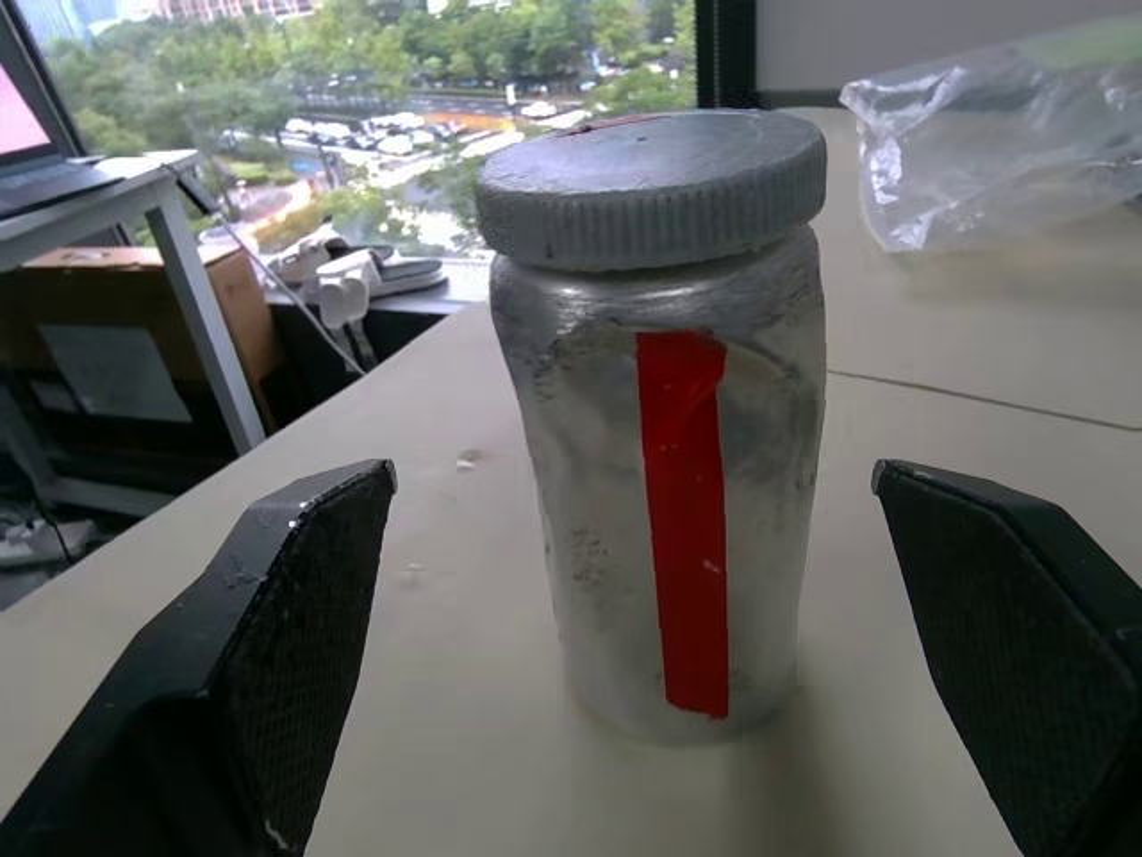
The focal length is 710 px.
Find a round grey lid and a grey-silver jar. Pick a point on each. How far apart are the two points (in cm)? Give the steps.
Round grey lid: at (668, 188), depth ≈ 8.1 cm
Grey-silver jar: at (661, 304), depth ≈ 8.7 cm
Offset across the image ≈ 1.2 cm
Depth offset = 8.7 − 8.1 = 0.6 cm
Distance = √(offset across the image² + depth offset²) = √(1.2² + 0.6²) = 1.3 cm
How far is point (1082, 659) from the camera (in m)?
0.062
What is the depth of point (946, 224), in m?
0.282
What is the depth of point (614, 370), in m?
0.093
